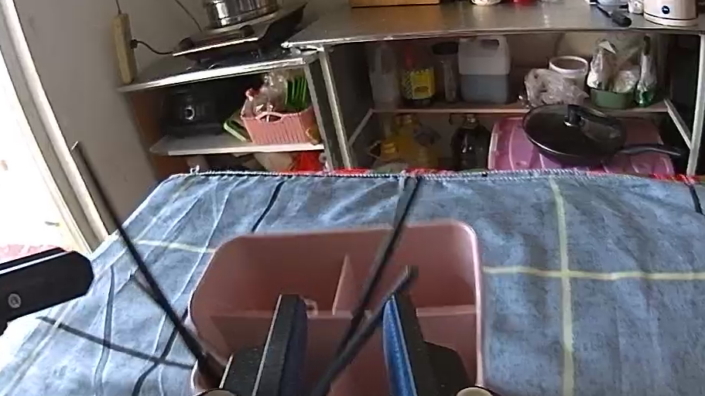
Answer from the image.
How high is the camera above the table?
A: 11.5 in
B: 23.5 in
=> A
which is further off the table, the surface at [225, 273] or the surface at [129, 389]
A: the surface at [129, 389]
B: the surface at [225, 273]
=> B
